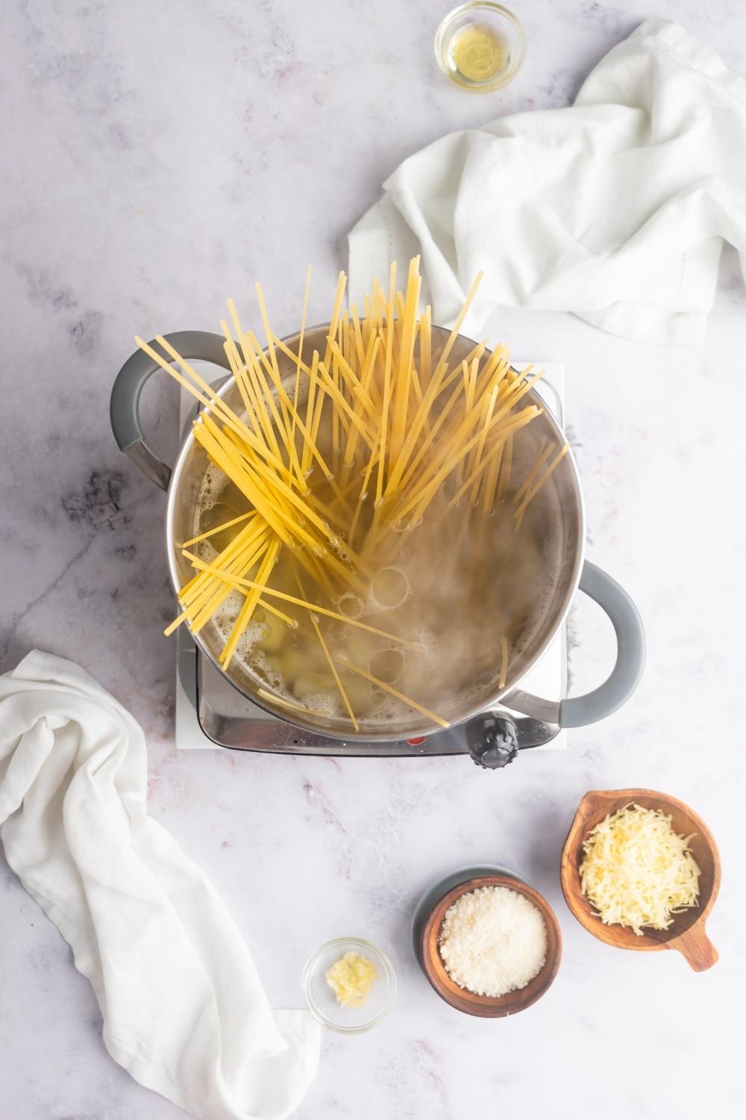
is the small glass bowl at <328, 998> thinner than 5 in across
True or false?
True

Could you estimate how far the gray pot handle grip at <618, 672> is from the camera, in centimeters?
I'd say 82.7 cm.

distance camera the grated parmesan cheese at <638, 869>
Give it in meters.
About 0.938 m from the camera.

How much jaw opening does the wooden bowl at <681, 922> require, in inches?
It measures about 4.1 in.

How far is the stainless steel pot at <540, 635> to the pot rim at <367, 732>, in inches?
Somewhere around 4.3 in.

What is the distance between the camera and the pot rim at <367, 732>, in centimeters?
Roughly 80.1 cm from the viewpoint.

